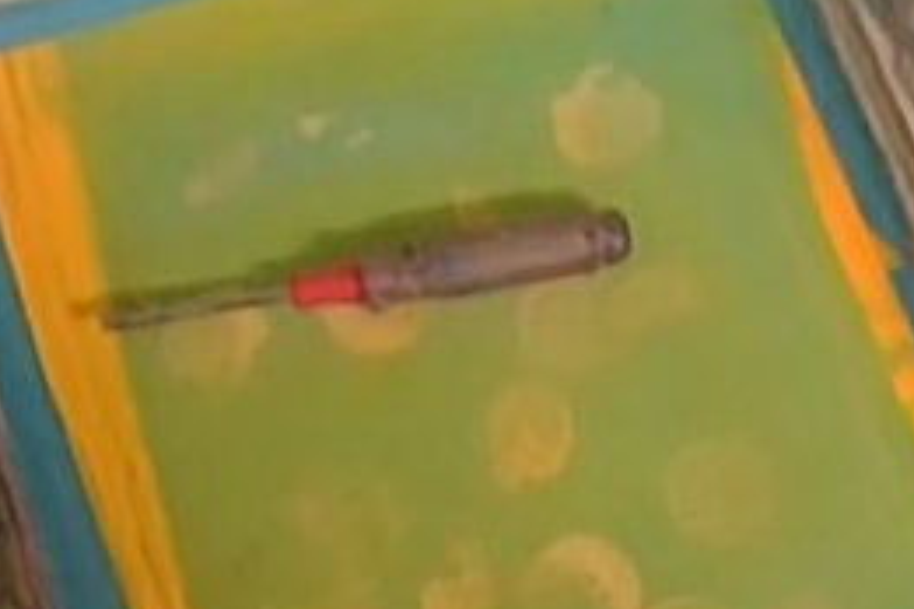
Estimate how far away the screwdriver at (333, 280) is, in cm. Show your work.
Edges: (102, 326), (628, 227)
True span across the line of sight ≈ 17.5 cm
Span in pixels = √((628 − 102)² + (326 − 227)²) = 535 px
Focal length ≈ 1970 px
Depth = focal length × true span / span in pixels = 1970 × 17.5 / 535 = 64.4 cm
